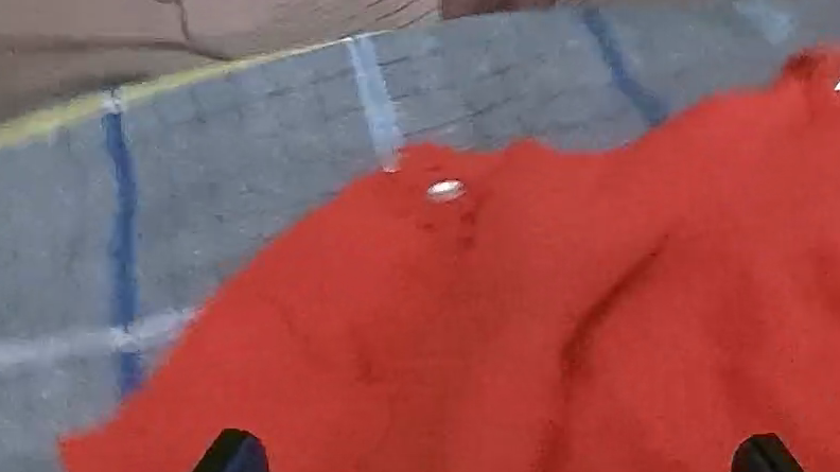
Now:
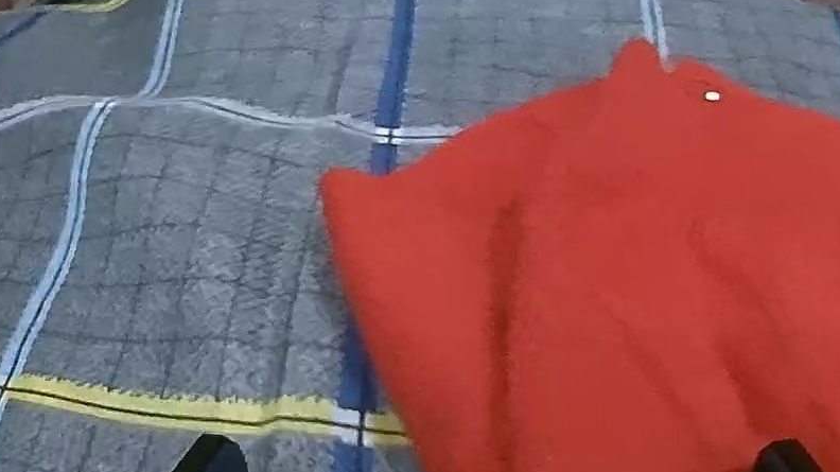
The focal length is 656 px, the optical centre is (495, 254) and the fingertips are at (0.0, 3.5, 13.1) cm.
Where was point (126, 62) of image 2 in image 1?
out of view
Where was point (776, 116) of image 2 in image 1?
[526, 179]
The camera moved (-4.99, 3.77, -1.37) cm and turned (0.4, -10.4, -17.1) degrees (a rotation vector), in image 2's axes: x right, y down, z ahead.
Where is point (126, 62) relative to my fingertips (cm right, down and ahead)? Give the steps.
Same point in image 1: out of view, so can't triangulate
Depth: about 23.3 cm
Right of the camera: about -15.3 cm
Down from the camera: about -8.0 cm
From the fingertips = (right, down, depth) - fingertips = (-15.3, -8.0, 23.3) - (0.0, 3.5, 13.1) = (-15.3, -11.5, 10.2) cm
Between the fingers? no
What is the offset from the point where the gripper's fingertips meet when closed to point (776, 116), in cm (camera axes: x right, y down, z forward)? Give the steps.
Same point in image 1: (526, 179)
Lens distortion: too large to triangulate
Depth: about 22.4 cm
Right of the camera: about 10.5 cm
Down from the camera: about -5.1 cm
From the fingertips = (right, down, depth) - fingertips = (10.5, -5.1, 22.4) - (0.0, 3.5, 13.1) = (10.5, -8.6, 9.3) cm
Between the fingers? no
